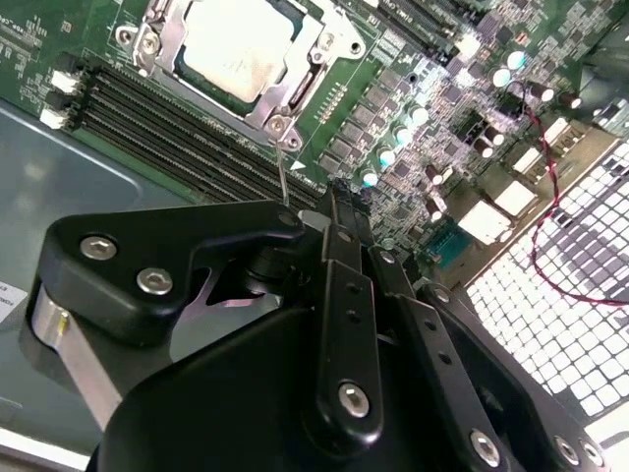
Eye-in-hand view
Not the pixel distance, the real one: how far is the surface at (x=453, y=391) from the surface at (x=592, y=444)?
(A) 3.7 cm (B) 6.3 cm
(A)
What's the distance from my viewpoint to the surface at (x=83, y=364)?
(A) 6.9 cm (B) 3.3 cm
(A)
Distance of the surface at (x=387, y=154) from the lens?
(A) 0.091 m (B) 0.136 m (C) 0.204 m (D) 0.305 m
(C)
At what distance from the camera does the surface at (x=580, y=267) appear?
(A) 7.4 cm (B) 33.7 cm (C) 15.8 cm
(C)
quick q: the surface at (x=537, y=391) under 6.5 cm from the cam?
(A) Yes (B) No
(B)
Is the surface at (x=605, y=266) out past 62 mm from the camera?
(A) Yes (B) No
(A)
